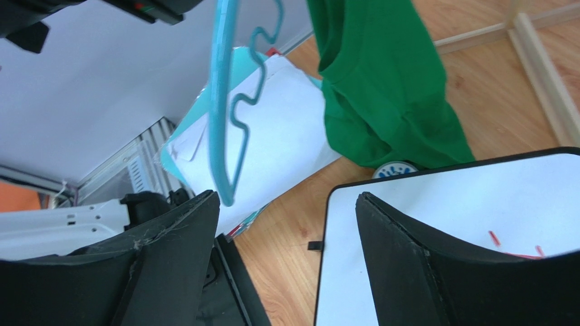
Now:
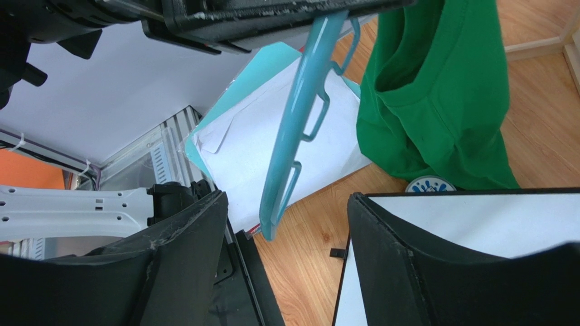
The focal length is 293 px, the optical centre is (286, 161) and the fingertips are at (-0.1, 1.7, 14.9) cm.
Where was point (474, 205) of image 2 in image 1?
[435, 182]
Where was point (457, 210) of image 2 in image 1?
[420, 189]
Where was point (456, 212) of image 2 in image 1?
[419, 192]
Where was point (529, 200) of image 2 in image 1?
[483, 171]
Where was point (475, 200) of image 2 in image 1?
[435, 178]
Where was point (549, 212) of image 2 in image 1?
[499, 180]
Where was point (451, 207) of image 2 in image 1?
[414, 187]
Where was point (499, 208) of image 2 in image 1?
[456, 182]
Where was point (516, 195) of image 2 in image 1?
[472, 168]
